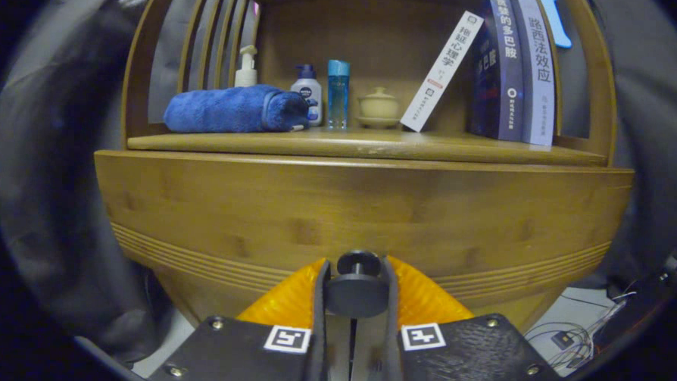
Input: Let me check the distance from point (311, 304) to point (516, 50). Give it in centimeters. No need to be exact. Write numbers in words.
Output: thirty-eight centimetres
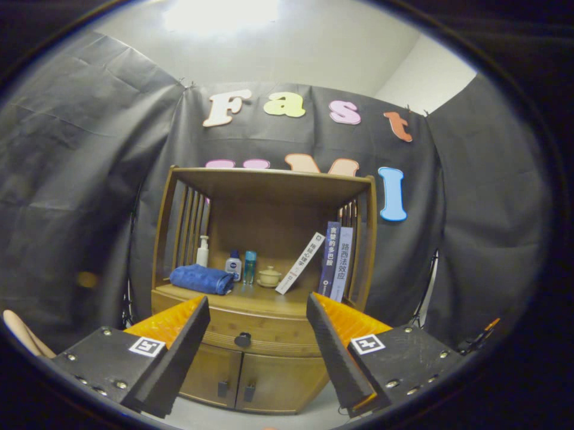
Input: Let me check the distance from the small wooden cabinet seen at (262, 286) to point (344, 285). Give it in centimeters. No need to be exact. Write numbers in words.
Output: thirty-one centimetres
